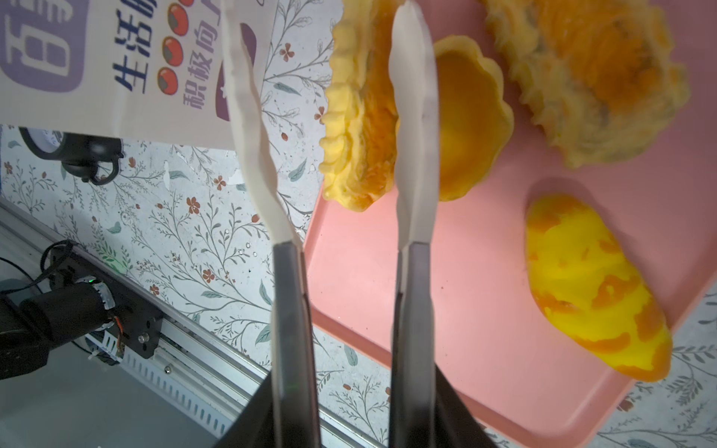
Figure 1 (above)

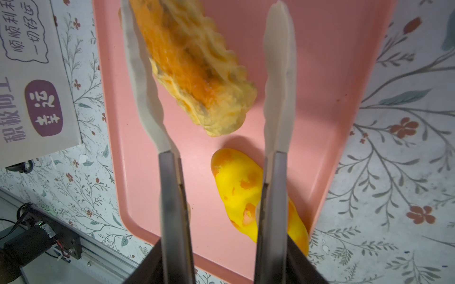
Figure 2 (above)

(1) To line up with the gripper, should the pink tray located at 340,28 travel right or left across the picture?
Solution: Left.
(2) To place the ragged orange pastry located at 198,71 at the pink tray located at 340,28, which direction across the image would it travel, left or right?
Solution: Right.
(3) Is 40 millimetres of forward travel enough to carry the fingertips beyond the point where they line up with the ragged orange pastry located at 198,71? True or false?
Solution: False.
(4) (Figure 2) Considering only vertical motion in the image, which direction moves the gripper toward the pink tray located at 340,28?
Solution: Up.
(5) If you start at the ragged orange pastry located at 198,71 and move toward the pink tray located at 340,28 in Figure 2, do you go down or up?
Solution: Up.
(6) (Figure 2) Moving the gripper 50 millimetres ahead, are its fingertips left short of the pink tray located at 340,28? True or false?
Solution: True.
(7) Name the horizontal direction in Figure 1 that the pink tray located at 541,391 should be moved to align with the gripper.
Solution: Left.
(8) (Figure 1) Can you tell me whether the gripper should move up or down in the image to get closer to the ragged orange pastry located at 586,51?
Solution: Up.
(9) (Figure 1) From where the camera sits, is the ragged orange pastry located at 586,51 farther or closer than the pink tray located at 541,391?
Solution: Closer.
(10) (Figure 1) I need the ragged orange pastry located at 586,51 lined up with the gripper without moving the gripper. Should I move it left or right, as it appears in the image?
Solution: Left.
